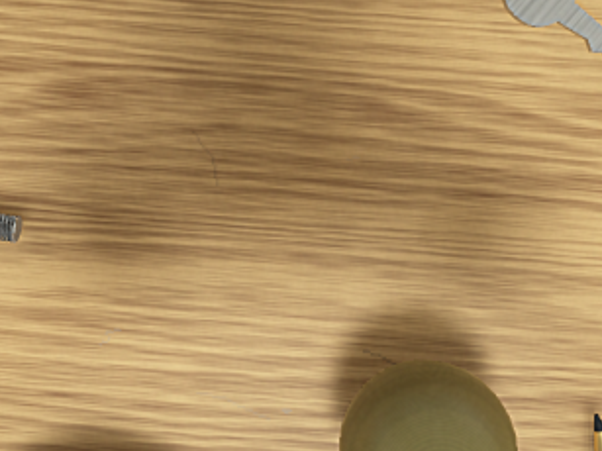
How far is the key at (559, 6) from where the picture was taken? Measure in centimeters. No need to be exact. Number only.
25

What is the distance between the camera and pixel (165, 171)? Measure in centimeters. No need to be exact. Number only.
26

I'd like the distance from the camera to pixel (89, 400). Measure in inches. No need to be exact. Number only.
10

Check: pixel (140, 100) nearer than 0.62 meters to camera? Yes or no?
yes

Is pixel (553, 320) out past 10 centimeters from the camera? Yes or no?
yes

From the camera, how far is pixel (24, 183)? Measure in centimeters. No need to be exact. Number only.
26

